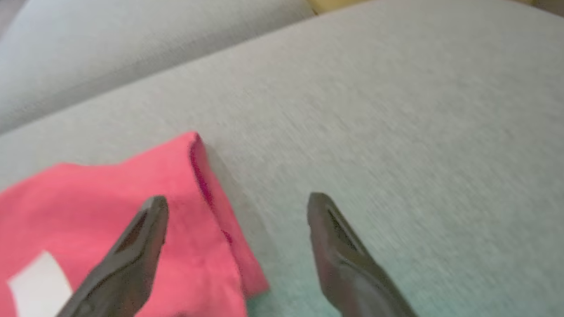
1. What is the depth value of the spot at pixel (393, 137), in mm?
That's 203 mm.
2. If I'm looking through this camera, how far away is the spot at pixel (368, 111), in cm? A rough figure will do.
I'd estimate 22 cm.
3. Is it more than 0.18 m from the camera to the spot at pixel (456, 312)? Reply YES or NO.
NO
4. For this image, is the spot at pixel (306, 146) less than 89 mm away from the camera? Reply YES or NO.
NO
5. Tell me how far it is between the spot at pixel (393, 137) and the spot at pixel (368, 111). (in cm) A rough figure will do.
3 cm
